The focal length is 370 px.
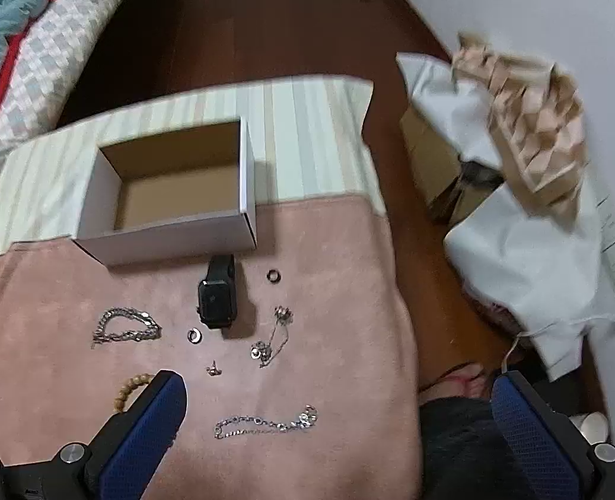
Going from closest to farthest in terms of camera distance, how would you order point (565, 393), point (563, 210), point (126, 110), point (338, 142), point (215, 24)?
point (338, 142) → point (126, 110) → point (563, 210) → point (565, 393) → point (215, 24)

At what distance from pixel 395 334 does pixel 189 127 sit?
297 mm

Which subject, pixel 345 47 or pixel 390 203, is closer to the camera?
pixel 390 203

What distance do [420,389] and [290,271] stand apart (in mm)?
509

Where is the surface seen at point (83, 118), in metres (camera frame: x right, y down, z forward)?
(-0.842, -0.495, 1.115)

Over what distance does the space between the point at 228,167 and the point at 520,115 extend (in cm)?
62.6

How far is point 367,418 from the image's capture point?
29.7 cm

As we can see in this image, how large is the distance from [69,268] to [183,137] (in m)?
0.20

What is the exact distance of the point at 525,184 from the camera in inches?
24.51

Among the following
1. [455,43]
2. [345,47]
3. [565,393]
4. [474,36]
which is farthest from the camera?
[345,47]

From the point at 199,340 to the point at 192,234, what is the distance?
9.9 cm

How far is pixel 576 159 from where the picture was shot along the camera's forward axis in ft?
1.83

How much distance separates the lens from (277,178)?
0.41 metres

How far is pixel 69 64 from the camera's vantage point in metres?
0.60

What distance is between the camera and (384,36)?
1.26 meters

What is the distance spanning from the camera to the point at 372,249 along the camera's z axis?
36.8cm

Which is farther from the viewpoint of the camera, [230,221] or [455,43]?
[455,43]

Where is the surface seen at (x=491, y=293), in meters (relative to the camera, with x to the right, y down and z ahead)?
(0.361, 0.083, 0.651)

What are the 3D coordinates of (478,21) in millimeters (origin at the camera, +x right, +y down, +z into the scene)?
(490, -696, 852)

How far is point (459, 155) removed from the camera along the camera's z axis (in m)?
0.73

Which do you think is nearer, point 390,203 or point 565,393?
point 565,393

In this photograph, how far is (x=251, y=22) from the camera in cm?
133.2

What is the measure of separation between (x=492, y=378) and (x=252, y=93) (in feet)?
2.42
